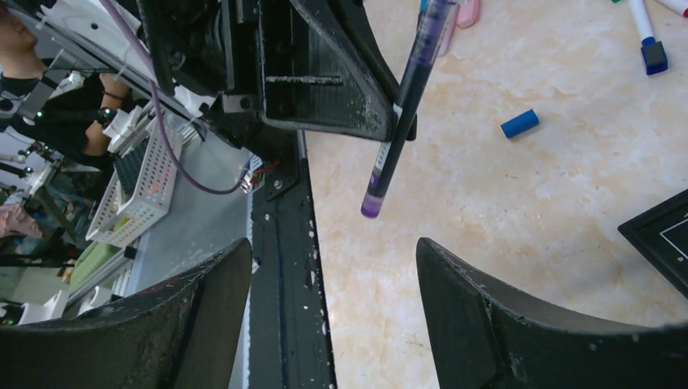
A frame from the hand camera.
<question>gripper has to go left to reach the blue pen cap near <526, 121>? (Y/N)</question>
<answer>N</answer>
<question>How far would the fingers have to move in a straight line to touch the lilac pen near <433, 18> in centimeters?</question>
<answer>9.3 cm</answer>
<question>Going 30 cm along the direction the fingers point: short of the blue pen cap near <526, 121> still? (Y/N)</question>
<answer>N</answer>
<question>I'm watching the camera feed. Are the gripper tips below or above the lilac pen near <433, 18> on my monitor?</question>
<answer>below</answer>
